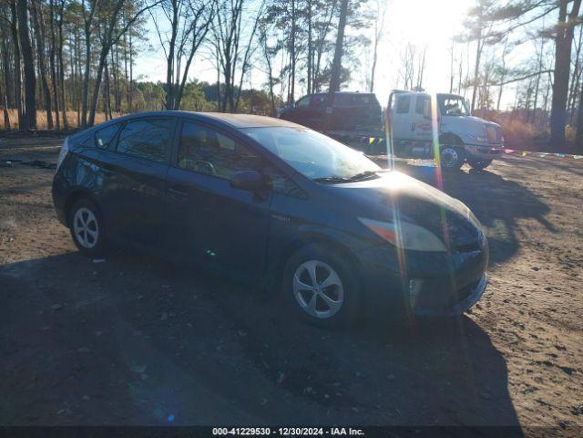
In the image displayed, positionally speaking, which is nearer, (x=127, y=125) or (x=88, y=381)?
(x=88, y=381)

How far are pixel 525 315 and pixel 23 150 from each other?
1461cm

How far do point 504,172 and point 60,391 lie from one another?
14.2 meters

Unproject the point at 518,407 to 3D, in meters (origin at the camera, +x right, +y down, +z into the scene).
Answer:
(1.35, 1.12, 2.68)

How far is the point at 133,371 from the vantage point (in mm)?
2824

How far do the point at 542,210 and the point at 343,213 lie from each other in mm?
6846

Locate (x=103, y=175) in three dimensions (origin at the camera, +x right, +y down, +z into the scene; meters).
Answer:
(-1.91, -0.44, 4.57)

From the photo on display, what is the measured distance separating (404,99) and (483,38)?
41.5 feet

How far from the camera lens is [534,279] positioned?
486 cm

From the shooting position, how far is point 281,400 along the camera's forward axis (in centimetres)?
262

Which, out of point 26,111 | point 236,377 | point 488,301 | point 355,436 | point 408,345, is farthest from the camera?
point 26,111

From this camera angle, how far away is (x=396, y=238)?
3.21 meters

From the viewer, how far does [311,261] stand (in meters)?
3.42

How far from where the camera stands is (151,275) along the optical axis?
4.45 meters

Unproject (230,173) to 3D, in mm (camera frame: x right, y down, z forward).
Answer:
(-519, -386, 3859)

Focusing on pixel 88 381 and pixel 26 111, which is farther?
pixel 26 111

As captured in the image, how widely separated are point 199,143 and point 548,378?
129 inches

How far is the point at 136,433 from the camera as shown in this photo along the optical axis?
229cm

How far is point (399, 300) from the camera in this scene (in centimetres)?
317

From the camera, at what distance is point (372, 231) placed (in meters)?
3.24

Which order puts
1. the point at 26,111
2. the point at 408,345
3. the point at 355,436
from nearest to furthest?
the point at 355,436 → the point at 408,345 → the point at 26,111

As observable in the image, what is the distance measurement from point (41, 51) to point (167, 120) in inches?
1138

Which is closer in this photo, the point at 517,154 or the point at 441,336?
the point at 441,336
